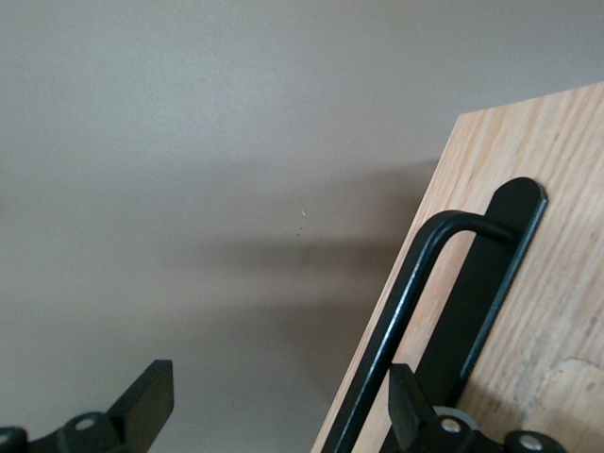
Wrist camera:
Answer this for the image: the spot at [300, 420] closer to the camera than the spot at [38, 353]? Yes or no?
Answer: No.
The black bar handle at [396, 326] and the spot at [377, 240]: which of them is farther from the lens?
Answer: spot at [377, 240]
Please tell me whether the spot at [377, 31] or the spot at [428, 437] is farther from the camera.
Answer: spot at [377, 31]
